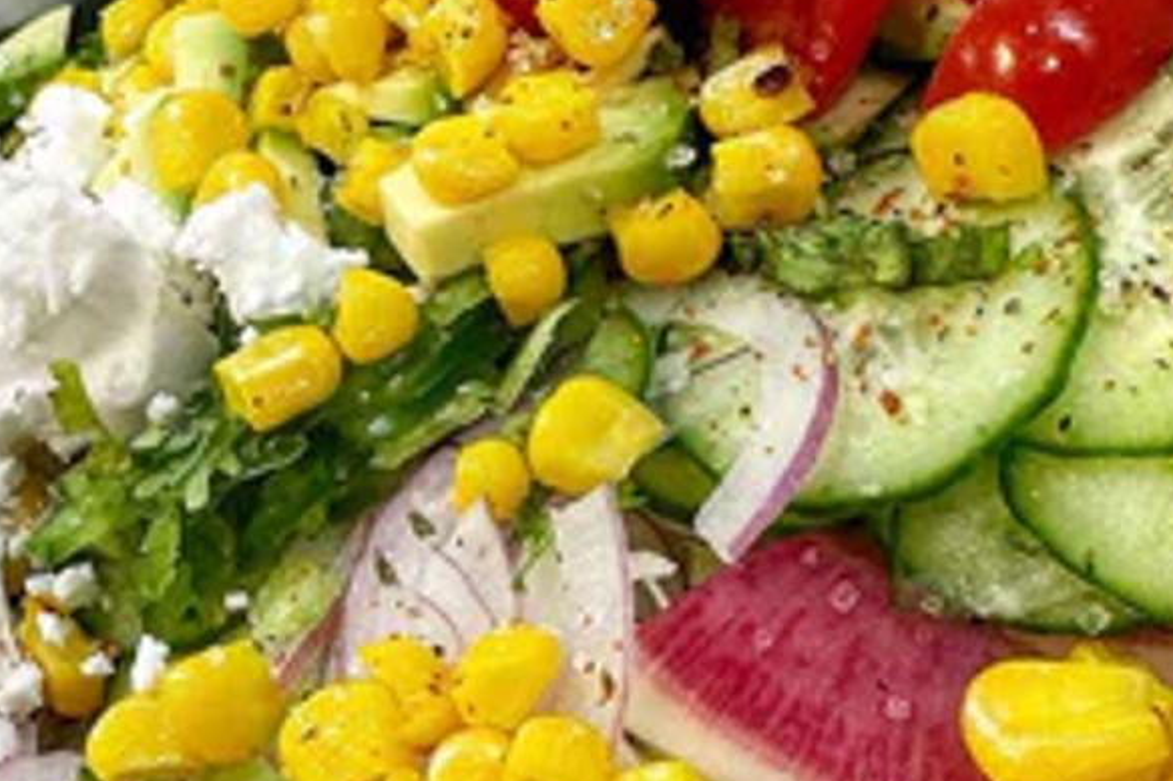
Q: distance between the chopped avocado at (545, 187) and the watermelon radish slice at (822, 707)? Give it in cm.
Straight line: 6.4 cm.
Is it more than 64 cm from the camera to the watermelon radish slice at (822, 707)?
no
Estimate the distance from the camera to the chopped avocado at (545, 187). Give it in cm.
The chopped avocado at (545, 187) sits about 40.5 cm away.
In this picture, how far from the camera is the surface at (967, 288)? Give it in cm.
About 38.3 cm from the camera.
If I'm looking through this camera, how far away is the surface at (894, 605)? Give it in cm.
Maybe 37.3 cm.
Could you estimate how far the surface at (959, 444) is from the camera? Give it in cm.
Depth: 37.1 cm.
